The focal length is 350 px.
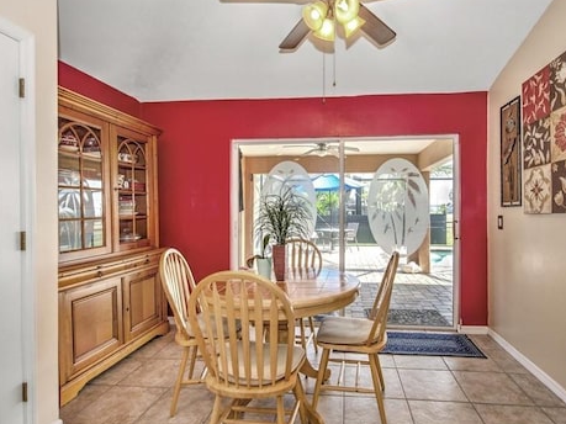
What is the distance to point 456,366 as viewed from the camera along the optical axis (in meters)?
2.70

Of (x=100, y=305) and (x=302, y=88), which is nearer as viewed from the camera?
(x=100, y=305)

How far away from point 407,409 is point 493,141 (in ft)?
8.39

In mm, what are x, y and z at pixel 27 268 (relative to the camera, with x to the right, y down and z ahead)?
(-1284, 284, 1872)

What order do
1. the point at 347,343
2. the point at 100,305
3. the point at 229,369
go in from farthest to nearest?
the point at 100,305 → the point at 347,343 → the point at 229,369

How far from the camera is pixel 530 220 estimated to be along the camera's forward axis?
8.41 feet

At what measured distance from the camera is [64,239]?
2.61m

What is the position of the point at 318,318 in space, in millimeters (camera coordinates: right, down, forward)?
(409, 1176, 3830)

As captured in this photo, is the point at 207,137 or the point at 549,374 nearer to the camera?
the point at 549,374

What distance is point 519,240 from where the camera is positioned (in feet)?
8.99

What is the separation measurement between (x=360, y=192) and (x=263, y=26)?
1863 millimetres

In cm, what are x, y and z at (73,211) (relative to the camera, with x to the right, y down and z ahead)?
(-152, -1, 268)

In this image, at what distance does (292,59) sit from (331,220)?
165cm

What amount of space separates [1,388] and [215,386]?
1.02 meters

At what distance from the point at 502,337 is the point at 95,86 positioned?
14.2 ft

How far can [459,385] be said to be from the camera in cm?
242

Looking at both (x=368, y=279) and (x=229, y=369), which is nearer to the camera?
(x=229, y=369)

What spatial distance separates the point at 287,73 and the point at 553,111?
219 centimetres

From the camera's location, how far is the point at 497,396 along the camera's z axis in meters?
2.24

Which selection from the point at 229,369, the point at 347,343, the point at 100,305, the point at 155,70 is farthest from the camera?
the point at 155,70

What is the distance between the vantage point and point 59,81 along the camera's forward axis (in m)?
2.89

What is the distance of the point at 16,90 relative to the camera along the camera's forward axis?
183 centimetres

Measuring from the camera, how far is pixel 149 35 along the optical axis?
2856 mm
